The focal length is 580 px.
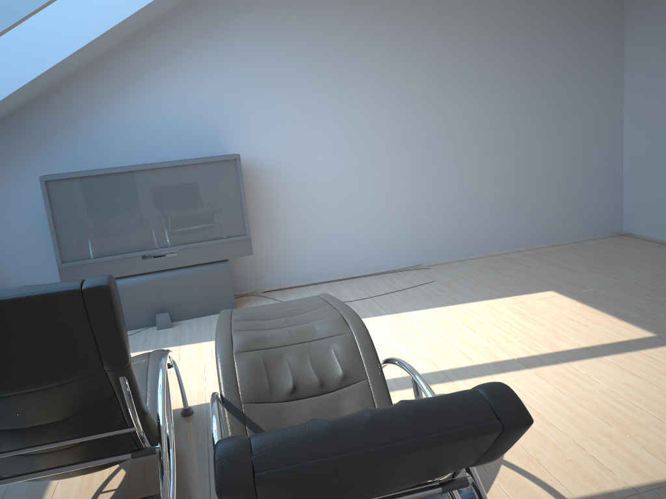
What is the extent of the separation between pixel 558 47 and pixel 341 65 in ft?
7.99

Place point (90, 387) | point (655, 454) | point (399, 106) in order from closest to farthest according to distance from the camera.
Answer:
point (90, 387) → point (655, 454) → point (399, 106)

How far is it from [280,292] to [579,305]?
9.29ft

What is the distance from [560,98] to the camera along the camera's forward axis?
635 cm

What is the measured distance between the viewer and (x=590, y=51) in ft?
20.8

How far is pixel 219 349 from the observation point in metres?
2.60

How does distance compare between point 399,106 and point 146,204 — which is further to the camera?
point 399,106

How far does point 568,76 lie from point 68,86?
16.8 ft

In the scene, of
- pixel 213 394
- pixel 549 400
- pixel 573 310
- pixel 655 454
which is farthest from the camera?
pixel 573 310

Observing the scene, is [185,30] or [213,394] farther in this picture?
[185,30]

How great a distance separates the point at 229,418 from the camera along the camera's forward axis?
236 centimetres

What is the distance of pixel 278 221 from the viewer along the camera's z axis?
19.3 feet

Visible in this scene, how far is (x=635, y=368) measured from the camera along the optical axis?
3.50m

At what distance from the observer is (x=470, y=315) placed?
4.69m

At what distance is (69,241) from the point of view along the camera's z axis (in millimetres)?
4959

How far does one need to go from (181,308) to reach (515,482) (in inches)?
140

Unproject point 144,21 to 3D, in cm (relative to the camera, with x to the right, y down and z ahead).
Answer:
(-166, -201, 507)

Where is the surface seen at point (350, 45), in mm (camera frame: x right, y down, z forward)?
(178, -2024, 5724)

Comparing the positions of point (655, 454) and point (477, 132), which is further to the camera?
point (477, 132)

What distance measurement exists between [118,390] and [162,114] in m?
3.96

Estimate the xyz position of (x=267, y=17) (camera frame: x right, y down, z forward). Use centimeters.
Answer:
(-62, -221, 550)

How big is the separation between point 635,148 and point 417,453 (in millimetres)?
6284

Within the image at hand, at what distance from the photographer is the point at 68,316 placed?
168cm
